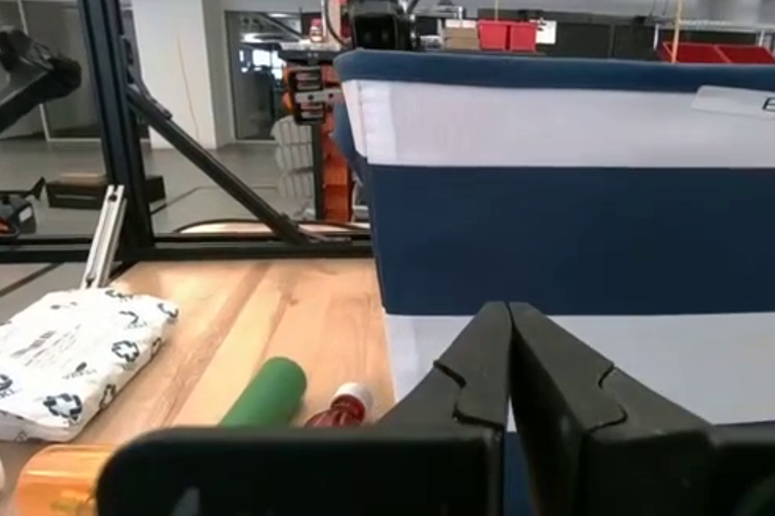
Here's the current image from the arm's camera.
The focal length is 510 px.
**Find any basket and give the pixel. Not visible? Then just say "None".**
column 659, row 219

